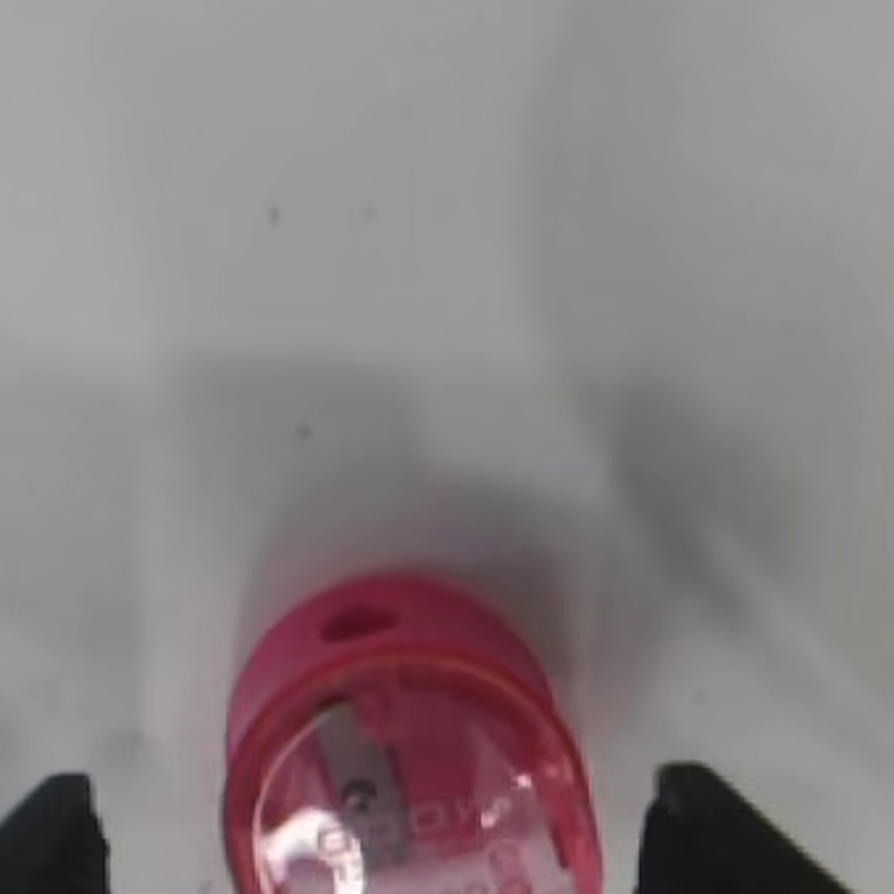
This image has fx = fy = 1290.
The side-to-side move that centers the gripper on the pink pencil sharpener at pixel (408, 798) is 4 mm right.
